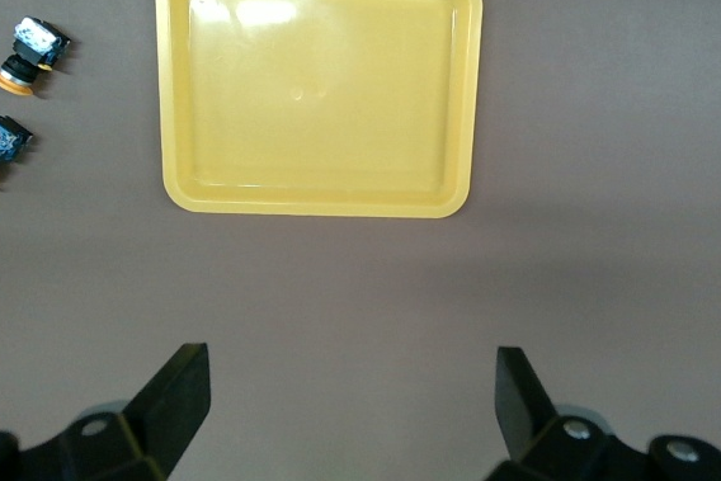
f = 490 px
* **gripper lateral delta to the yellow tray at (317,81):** left by 65 millimetres
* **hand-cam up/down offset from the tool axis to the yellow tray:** up by 121 millimetres
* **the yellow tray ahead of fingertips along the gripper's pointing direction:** 395 millimetres
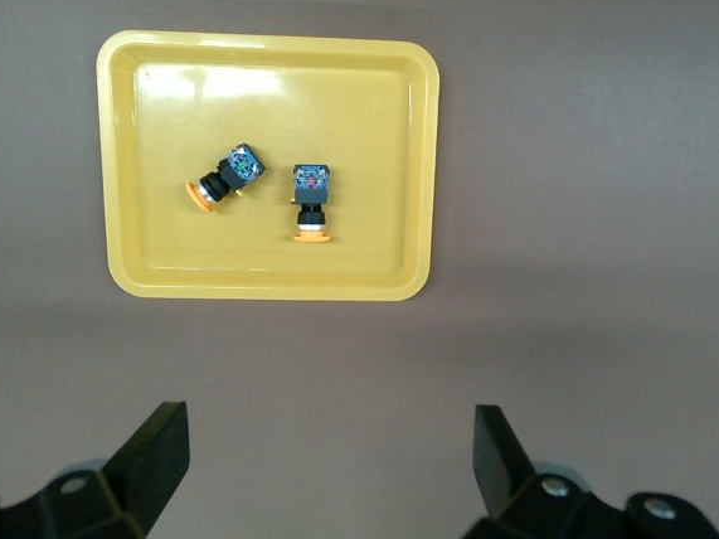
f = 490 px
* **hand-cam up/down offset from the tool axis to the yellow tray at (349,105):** up by 158 millimetres
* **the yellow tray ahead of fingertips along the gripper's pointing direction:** 367 millimetres
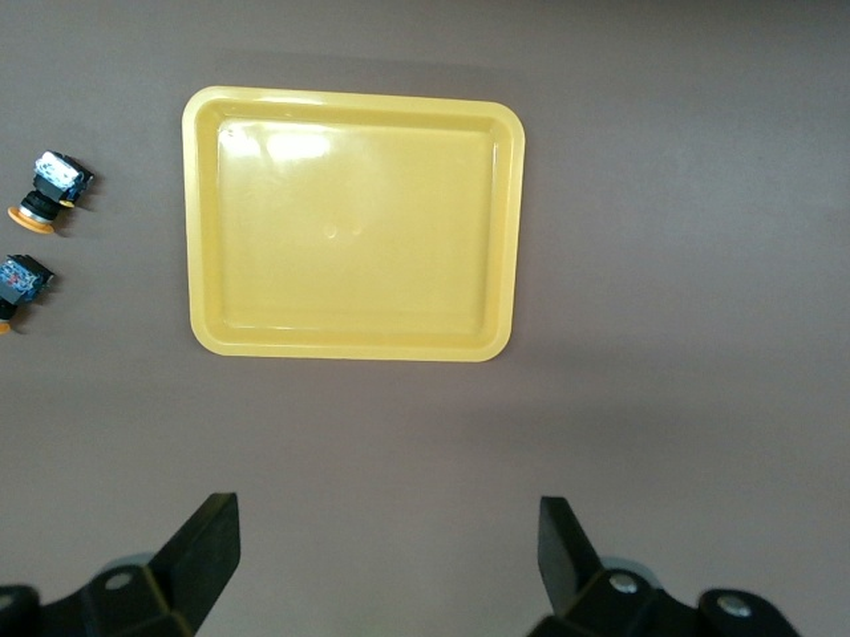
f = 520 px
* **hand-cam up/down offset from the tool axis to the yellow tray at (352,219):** up by 121 millimetres
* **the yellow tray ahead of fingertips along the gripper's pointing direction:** 395 millimetres
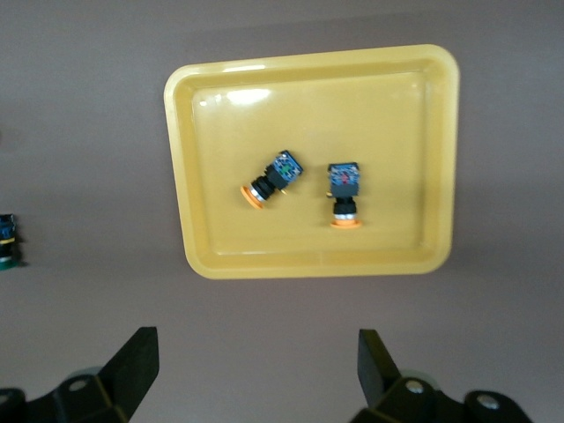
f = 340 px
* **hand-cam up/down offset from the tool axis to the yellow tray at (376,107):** up by 156 millimetres
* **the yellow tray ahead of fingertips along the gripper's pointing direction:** 261 millimetres
